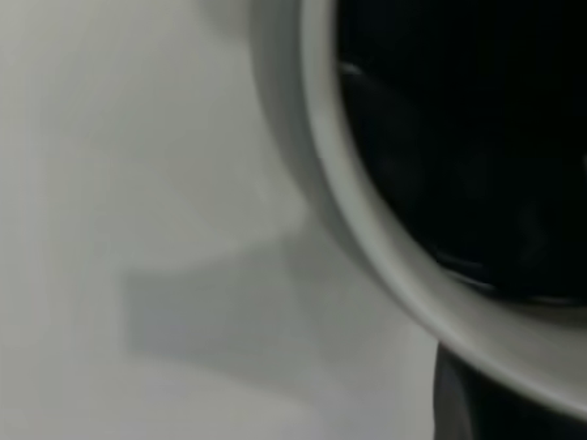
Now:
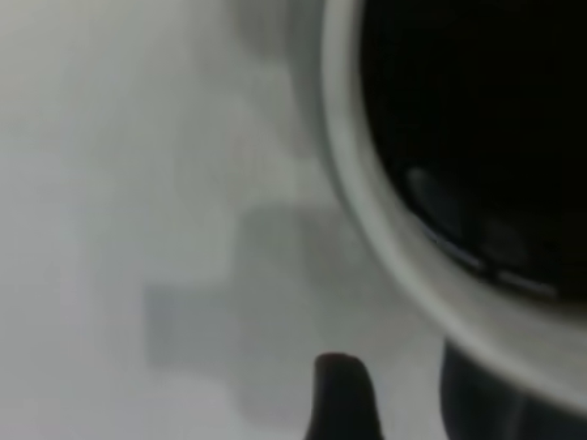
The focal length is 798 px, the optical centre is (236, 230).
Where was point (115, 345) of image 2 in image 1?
[126, 75]
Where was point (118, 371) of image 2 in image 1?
[130, 106]
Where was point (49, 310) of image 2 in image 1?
[49, 38]
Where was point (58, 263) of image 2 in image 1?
out of view
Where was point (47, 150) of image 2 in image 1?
out of view
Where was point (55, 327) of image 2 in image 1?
[57, 59]
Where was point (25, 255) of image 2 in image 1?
out of view
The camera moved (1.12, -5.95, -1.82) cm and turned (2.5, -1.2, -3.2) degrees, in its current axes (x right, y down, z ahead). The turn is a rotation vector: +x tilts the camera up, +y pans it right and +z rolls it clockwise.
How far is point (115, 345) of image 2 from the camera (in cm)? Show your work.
Match in image 1: (126, 75)
Lens distortion: small
Corrected for the turn = (126, 75) rotated by (-2.5, 1.2, 3.2) degrees = (152, 106)
Disparity in y = 106 - 345 = -239 px
Pixels from centre = 106 - 230 = -124 px
Depth = (focal length * move down - pixels from centre * move ahead) / disparity = (798 * (-5.95) - (-124) * (-1.82)) / (-239) = (-4748.1 - 225.68) / (-239) = -4973.78 / (-239) = 20.8 cm
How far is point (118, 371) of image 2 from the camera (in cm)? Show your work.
Match in image 1: (130, 106)
Lens distortion: small
Corrected for the turn = (130, 106) rotated by (-2.5, 1.2, 3.2) degrees = (154, 136)
Disparity in y = 136 - 371 = -235 px
Pixels from centre = 136 - 230 = -94 px
Depth = (focal length * move down - pixels from centre * move ahead) / disparity = (798 * (-5.95) - (-94) * (-1.82)) / (-235) = (-4748.1 - 171.08) / (-235) = -4919.18 / (-235) = 20.9 cm
